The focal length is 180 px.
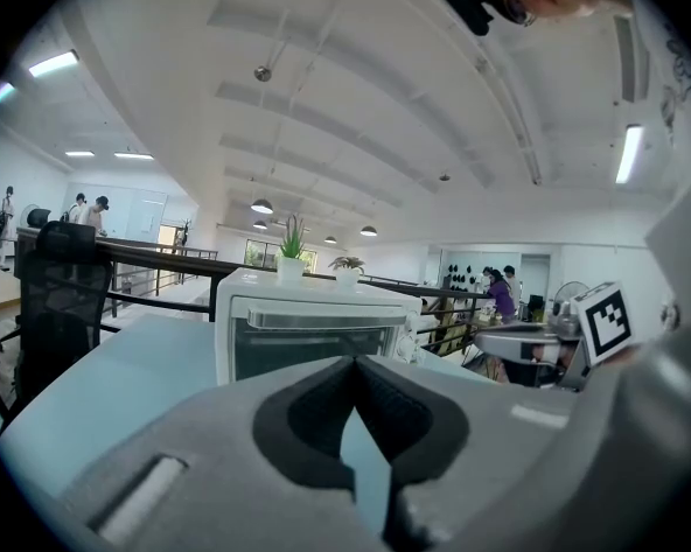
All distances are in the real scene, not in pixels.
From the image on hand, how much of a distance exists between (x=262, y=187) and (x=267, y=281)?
219.79 inches

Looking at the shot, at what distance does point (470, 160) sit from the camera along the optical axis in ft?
8.578

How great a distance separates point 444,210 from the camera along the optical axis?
4.338m

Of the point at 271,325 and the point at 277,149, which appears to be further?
the point at 277,149

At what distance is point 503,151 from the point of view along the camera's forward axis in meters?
2.048

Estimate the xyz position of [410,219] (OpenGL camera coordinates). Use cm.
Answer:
(202.0, 176.4, -514.4)

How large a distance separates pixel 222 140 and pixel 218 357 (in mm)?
4807

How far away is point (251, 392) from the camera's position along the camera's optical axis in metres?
0.065

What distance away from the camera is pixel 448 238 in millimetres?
4350

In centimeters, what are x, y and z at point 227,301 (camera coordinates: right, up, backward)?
(-16.3, -3.6, -21.8)

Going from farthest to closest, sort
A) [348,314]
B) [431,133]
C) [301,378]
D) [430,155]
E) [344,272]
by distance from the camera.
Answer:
[430,155] > [431,133] > [344,272] > [348,314] > [301,378]

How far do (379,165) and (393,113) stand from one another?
1455 millimetres

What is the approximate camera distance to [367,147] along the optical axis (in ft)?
10.238

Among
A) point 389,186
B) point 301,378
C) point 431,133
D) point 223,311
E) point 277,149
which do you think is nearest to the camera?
point 301,378

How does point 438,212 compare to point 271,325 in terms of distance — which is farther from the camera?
point 438,212

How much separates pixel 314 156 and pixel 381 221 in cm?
315.8

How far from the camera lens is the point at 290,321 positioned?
22.9cm

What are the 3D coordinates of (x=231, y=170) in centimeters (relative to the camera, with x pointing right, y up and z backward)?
(-315.2, 284.5, -395.0)

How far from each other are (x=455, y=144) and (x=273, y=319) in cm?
386.2

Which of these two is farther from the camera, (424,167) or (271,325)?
(424,167)

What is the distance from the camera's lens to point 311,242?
6.504 m

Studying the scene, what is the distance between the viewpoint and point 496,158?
2292 mm

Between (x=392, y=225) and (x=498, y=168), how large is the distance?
3.498 metres
